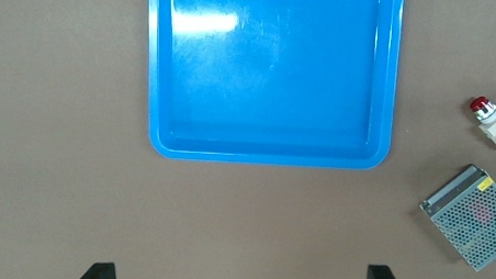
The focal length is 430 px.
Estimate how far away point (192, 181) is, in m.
0.633
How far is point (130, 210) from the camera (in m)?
0.643
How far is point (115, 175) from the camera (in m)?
0.634
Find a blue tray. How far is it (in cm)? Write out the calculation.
Pixel: (273, 148)
Opposite edges: (148, 59), (397, 70)
Size in the image = sqrt((397 - 148)**2 + (70 - 59)**2) = 249 px
True size ~ 33.6 cm
Distance from the camera = focal length * true size / size in the image = 430 * 33.6 / 249 = 58.0 cm
